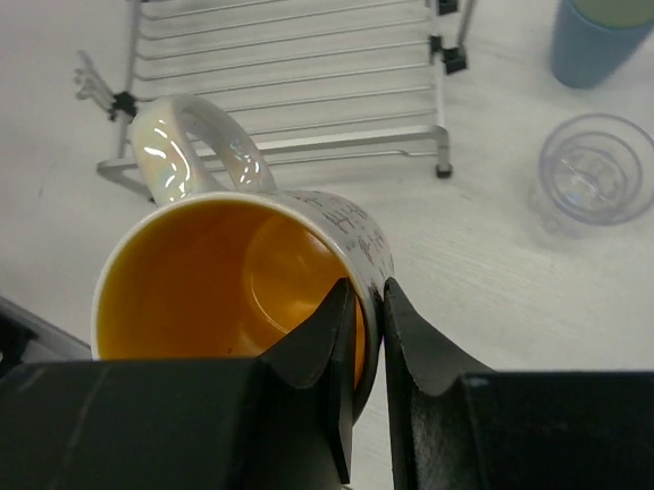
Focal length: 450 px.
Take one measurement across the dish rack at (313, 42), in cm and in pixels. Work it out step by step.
Actual size ≈ 32.3 cm
Edges: (76, 70), (458, 70)
Apparent size = 458 - 76 = 382 px
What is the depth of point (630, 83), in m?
0.411
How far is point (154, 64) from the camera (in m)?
0.505
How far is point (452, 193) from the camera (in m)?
0.417
